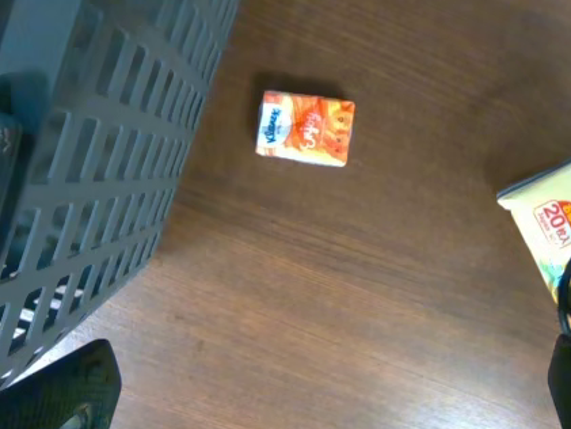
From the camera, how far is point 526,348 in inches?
14.76

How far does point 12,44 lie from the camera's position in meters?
0.119

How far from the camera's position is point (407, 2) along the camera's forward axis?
1.198 feet

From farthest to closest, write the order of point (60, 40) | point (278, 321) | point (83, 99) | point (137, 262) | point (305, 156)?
point (278, 321)
point (305, 156)
point (137, 262)
point (83, 99)
point (60, 40)

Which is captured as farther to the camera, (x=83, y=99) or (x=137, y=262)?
(x=137, y=262)

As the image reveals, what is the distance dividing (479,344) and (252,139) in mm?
272

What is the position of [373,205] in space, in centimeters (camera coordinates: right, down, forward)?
(7.8, -0.8, 38.1)

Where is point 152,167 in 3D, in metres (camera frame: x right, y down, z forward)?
(-0.080, -0.029, 0.278)

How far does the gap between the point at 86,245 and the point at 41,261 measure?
35 mm

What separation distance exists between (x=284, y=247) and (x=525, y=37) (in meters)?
0.280

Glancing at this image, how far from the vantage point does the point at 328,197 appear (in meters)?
0.385

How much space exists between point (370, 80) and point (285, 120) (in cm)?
8.5

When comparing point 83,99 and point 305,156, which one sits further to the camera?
point 305,156

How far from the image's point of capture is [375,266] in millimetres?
385

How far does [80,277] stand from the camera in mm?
233

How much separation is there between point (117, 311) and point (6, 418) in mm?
363

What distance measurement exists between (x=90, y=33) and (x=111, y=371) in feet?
0.380

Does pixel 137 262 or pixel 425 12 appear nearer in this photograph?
pixel 137 262

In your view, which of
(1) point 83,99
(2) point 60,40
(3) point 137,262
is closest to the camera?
(2) point 60,40

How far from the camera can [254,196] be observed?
392 mm

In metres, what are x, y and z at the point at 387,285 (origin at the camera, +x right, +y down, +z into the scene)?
(0.091, 0.063, 0.385)

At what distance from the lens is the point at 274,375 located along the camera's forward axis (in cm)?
40.2

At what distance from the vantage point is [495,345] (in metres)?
0.378
